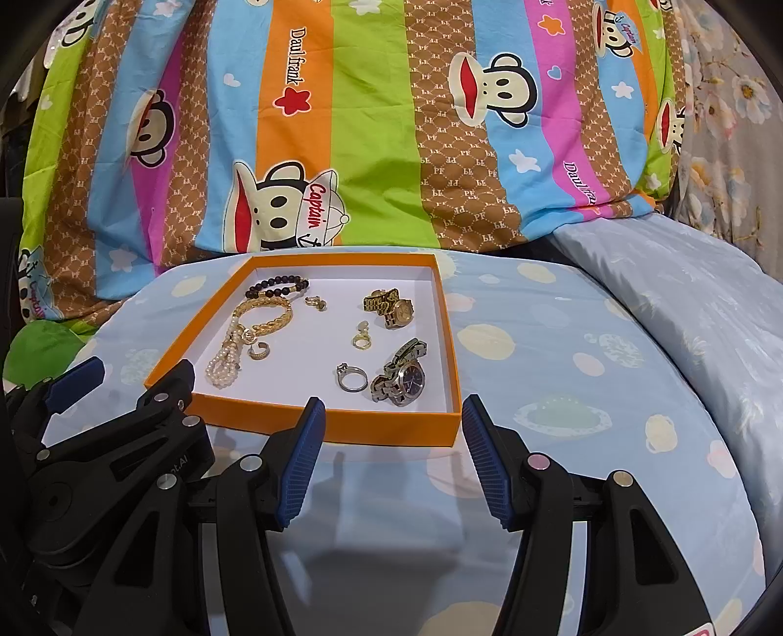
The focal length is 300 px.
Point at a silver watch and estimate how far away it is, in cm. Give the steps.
Position in the image: (401, 383)
Edge pixels: (388, 363), (423, 389)
Apparent span = sqrt((423 - 388)^2 + (389 - 363)^2) = 44 px
Physical span ≈ 3.0 cm
Depth = focal length * physical span / apparent span = 300 * 3.0 / 44 = 20.5 cm
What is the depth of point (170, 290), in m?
0.32
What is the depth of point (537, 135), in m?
0.47
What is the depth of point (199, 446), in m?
0.09
